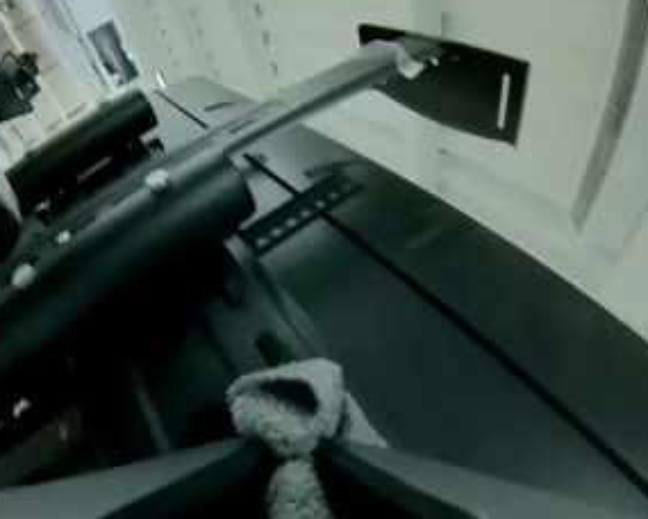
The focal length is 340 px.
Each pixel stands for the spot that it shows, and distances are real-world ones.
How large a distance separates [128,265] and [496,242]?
0.316 m

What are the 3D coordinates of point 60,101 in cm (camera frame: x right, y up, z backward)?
(-387.2, 239.7, -402.7)

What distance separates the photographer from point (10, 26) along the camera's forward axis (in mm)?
3042

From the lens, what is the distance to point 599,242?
111.8 cm

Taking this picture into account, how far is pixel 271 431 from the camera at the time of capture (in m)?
0.096

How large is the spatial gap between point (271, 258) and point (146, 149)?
7.02 inches

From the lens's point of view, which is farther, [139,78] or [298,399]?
[139,78]

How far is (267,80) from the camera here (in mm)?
2922

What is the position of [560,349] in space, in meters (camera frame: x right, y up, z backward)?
(0.182, -0.067, -0.234)

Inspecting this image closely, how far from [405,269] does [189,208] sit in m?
0.188

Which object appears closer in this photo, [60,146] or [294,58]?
[60,146]

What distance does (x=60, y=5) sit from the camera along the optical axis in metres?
3.346

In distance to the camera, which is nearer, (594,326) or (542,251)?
(594,326)

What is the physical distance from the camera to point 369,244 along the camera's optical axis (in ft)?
1.031

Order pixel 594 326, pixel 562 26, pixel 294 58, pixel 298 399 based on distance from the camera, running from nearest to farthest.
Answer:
pixel 298 399
pixel 594 326
pixel 562 26
pixel 294 58

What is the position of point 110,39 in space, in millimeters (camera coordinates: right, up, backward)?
(-3115, 3310, -4063)

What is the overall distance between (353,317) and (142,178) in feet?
0.711

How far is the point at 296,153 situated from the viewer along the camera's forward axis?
44.3 centimetres

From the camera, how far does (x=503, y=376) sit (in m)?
0.221

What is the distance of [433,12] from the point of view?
4.429 feet

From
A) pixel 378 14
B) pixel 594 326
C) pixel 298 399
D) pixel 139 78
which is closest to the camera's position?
pixel 298 399

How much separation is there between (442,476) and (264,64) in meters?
3.330

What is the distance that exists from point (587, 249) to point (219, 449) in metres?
1.587
